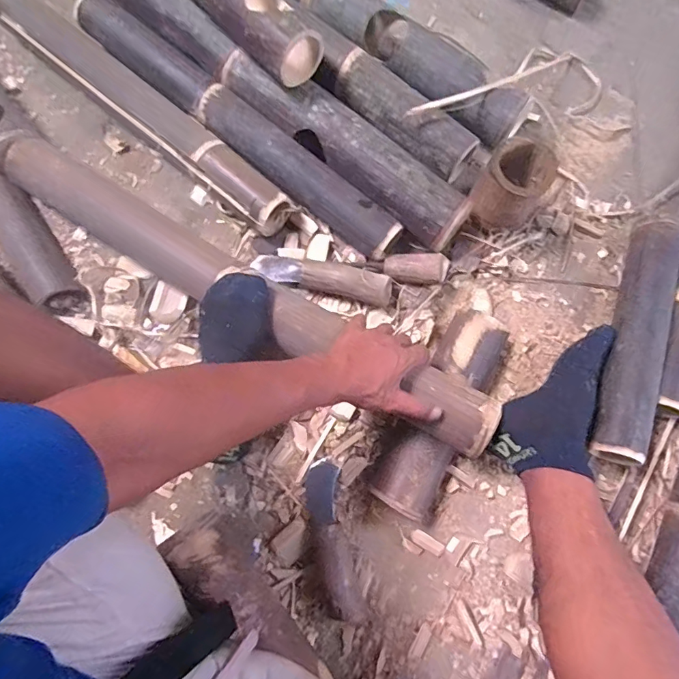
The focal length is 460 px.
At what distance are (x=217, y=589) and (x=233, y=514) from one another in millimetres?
101

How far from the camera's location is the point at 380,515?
23.88 inches

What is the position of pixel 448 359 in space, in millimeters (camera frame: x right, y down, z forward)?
(145, 28, 596)

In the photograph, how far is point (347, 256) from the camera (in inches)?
26.34

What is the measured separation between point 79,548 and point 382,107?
62.3cm

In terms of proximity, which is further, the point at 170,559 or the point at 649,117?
the point at 649,117

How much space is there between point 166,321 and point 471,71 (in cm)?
55.8

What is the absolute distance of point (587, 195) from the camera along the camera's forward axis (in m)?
0.68

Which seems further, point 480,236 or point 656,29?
point 656,29

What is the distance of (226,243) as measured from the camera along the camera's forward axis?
27.09 inches

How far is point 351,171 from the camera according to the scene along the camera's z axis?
0.63 m

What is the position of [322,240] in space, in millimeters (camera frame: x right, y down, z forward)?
(-23, -143, 671)

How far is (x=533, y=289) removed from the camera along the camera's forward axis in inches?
25.98

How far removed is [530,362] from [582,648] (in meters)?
0.36

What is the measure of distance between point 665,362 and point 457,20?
628 mm

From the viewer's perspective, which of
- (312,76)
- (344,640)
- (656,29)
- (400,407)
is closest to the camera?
(400,407)

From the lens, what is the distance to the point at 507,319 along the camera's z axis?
65.5 cm

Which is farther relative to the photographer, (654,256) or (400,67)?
(400,67)

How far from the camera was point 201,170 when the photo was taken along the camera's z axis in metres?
0.66

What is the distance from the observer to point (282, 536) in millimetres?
589

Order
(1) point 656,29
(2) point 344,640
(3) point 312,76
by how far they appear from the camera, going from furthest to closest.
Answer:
(1) point 656,29
(3) point 312,76
(2) point 344,640

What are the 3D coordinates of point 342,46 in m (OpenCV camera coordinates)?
(0.007, -0.411, 0.654)
